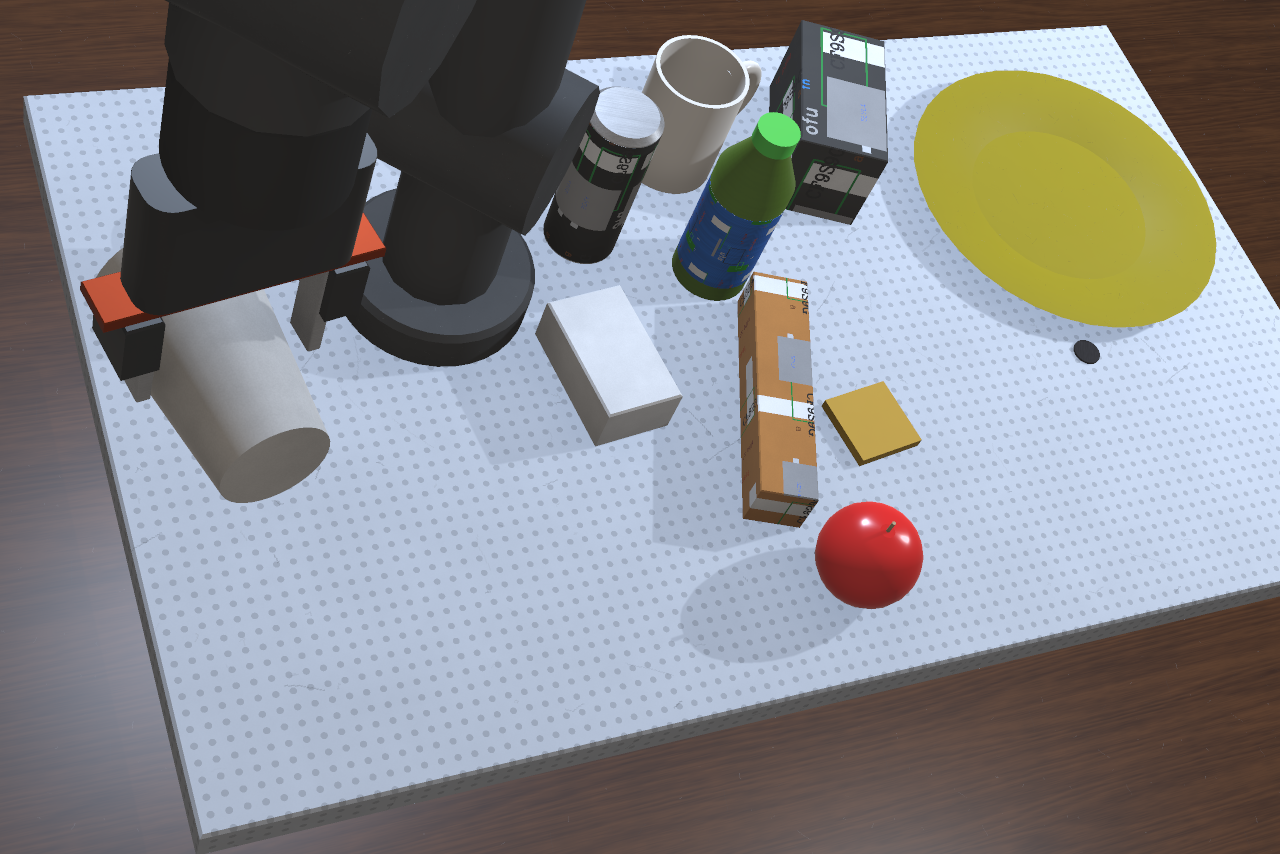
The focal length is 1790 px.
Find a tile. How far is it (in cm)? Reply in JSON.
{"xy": [871, 423], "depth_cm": 125.8}
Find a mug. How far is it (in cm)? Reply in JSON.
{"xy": [690, 120], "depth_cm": 127.0}
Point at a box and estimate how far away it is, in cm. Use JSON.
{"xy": [833, 118], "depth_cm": 131.7}
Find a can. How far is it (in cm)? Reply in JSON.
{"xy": [604, 176], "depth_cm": 119.2}
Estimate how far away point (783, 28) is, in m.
2.843
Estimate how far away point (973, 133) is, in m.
1.453
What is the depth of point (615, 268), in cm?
128.0
